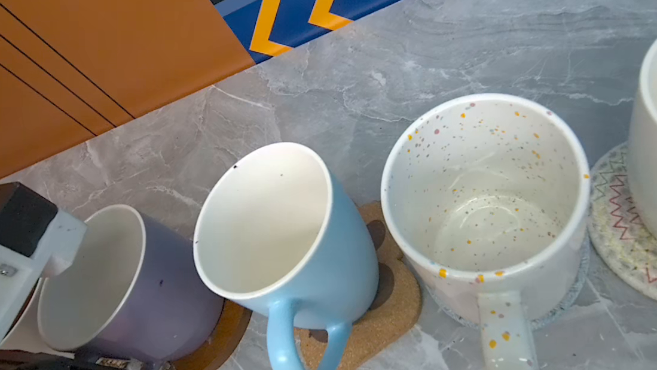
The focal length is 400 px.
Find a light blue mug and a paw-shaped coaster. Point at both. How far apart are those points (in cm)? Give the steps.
Light blue mug: pixel (289, 230), depth: about 26.0 cm
Paw-shaped coaster: pixel (382, 317), depth: about 26.4 cm
Gap across the image: about 8.1 cm
Depth gap = 26.4 - 26.0 = 0.4 cm
Straight-line distance = sqrt(gap across the image^2 + depth gap^2) = sqrt(8.1^2 + 0.4^2) = 8.1 cm
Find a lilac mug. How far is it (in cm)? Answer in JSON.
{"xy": [158, 293], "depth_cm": 25.0}
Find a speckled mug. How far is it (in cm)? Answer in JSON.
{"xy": [487, 193], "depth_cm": 26.5}
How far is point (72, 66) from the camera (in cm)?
50.3
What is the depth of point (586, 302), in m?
0.228
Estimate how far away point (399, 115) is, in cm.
35.6
